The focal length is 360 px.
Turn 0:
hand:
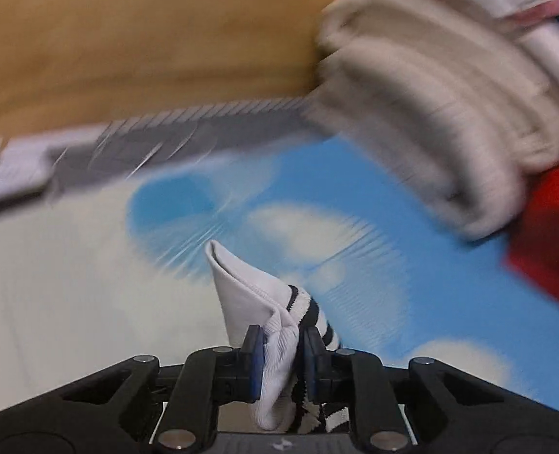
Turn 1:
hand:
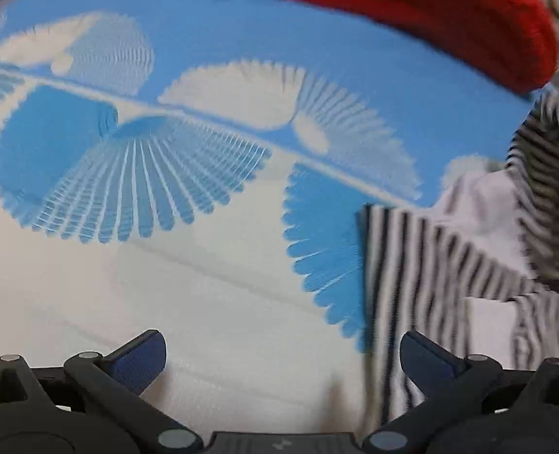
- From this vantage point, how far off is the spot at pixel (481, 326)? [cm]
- Approximately 25 centimetres.
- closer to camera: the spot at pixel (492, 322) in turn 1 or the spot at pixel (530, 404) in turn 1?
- Pretty sure it's the spot at pixel (530, 404) in turn 1.
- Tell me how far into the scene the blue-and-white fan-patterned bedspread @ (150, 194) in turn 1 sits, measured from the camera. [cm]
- The depth is 27 centimetres.
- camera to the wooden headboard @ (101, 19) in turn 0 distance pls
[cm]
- 49 centimetres.
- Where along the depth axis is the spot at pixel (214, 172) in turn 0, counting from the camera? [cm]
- I'd estimate 60 centimetres.
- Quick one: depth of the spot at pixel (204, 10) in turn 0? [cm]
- The spot at pixel (204, 10) in turn 0 sits about 60 centimetres away.
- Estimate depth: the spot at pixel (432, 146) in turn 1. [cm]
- About 39 centimetres from the camera.
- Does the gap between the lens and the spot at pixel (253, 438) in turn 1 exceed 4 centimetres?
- Yep
